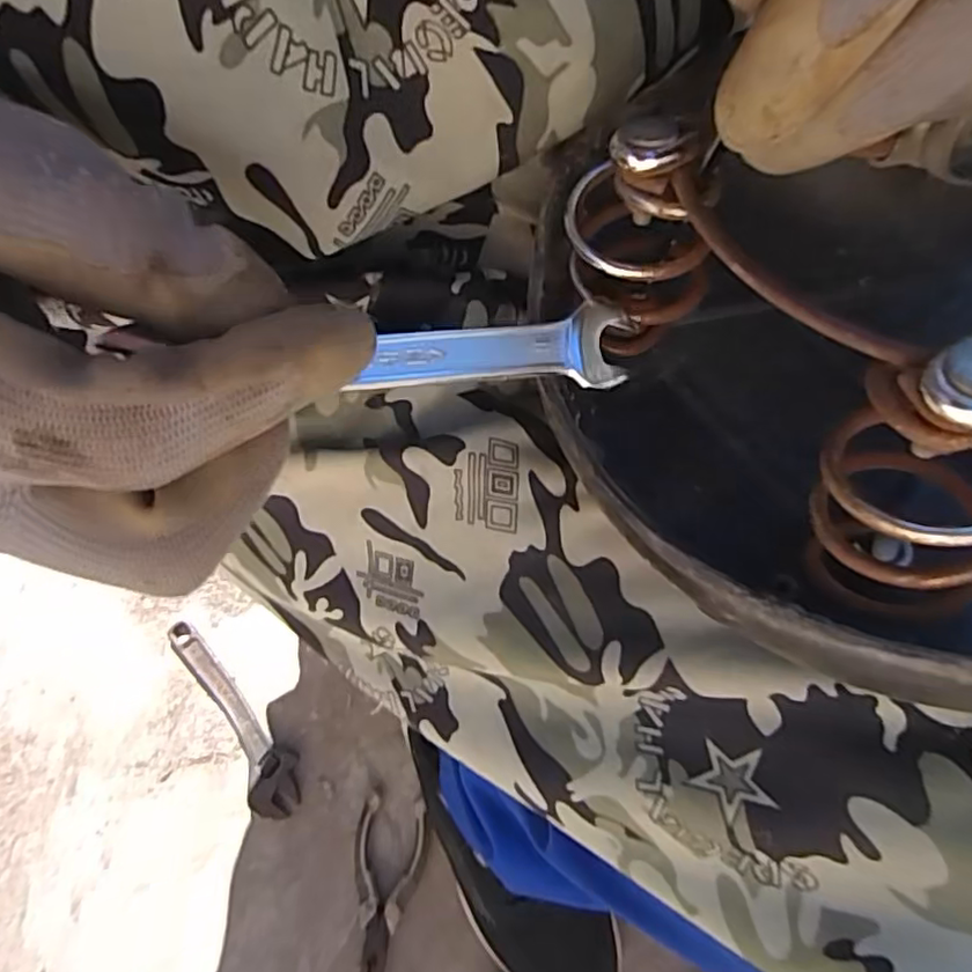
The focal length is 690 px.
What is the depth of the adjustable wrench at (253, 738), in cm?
60.6
